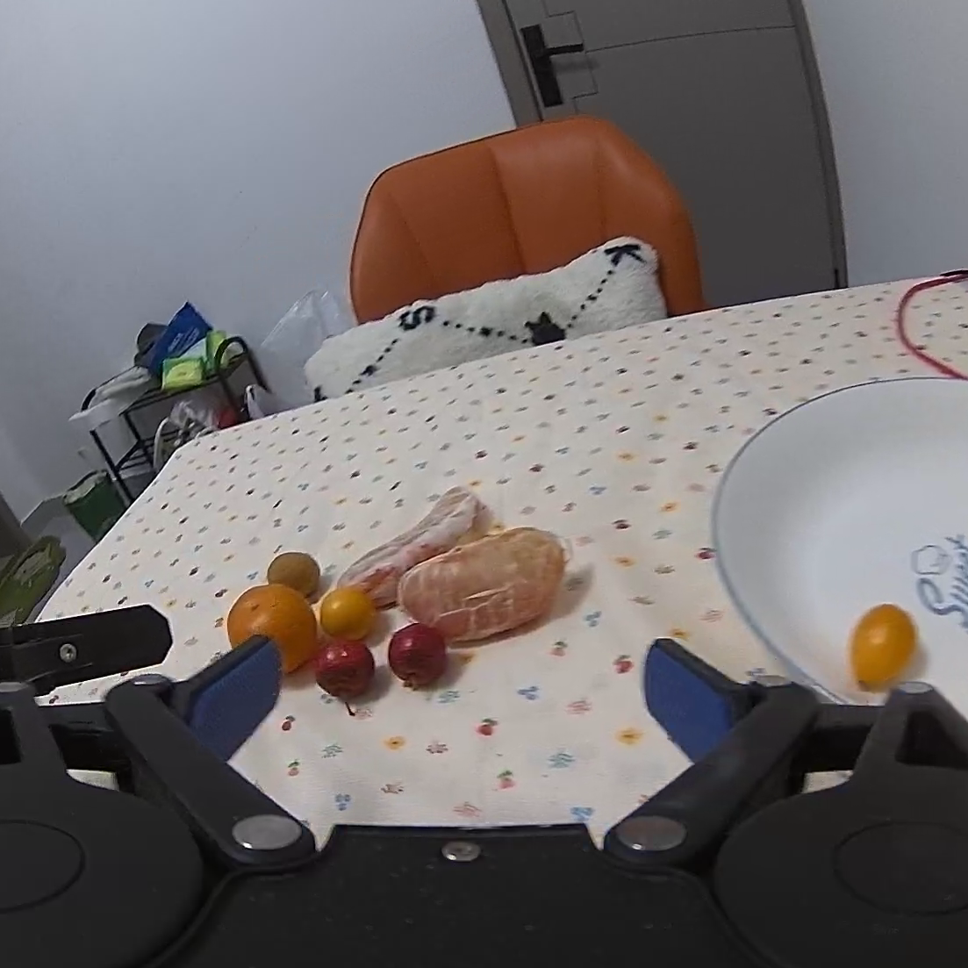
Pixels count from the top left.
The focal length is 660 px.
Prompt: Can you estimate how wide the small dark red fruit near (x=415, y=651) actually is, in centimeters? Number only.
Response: 2

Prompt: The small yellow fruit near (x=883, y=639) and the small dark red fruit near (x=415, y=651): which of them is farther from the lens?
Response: small dark red fruit

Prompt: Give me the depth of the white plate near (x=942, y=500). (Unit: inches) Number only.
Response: 9

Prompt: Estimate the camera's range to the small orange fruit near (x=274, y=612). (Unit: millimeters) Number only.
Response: 275

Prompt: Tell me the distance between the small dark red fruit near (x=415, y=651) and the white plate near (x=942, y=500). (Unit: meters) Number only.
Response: 0.24

